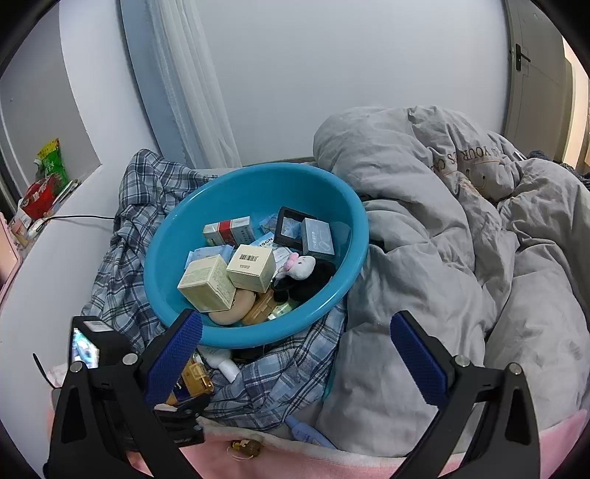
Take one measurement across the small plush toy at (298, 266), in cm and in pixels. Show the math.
Actual size ~ 4.1 cm
Edge pixels: (281, 267), (314, 266)
Size in the image = sqrt((314 - 281)**2 + (267 - 266)**2) = 33 px
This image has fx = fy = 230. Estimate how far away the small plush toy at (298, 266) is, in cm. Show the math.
Depth = focal length * actual size / size in the image = 230 * 4.1 / 33 = 28.6 cm
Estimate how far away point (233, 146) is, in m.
1.104
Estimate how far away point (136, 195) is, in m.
0.442
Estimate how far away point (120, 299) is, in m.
0.279
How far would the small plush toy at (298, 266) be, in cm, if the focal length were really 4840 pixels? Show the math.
Depth = focal length * actual size / size in the image = 4840 * 4.1 / 33 = 601.3 cm
